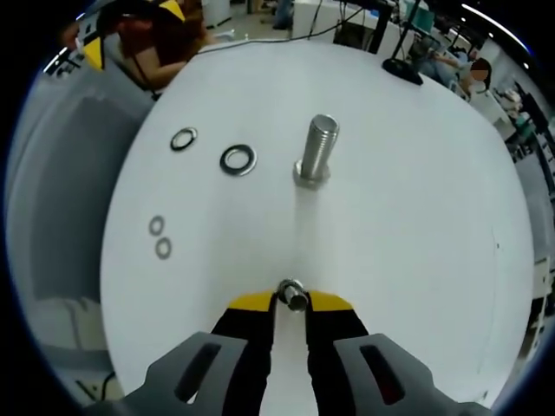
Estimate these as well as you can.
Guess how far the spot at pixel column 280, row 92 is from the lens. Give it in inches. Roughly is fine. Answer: 8
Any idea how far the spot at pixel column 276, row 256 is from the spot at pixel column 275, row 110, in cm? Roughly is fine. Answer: 16
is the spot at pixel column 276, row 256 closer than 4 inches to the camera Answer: no
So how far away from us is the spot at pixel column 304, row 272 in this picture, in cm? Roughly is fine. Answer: 14
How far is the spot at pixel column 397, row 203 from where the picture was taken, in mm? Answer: 160
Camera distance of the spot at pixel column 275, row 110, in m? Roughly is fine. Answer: 0.19
